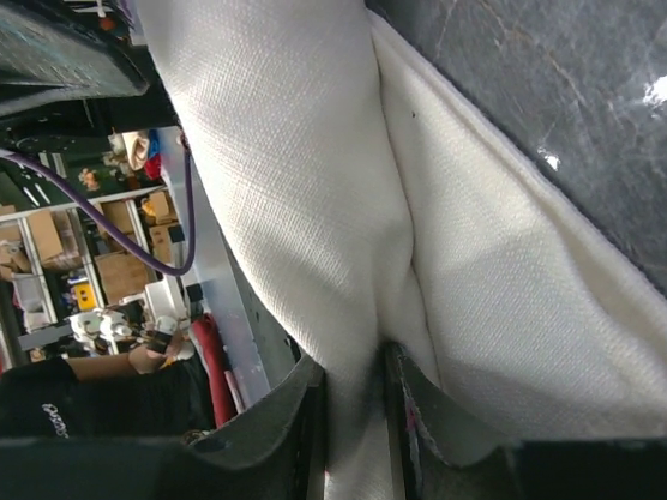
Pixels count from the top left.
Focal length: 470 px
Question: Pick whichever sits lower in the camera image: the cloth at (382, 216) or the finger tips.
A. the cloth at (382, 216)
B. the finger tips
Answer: B

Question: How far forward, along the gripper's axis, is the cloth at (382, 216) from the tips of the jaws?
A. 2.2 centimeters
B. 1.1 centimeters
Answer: B

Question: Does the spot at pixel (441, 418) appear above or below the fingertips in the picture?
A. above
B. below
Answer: B

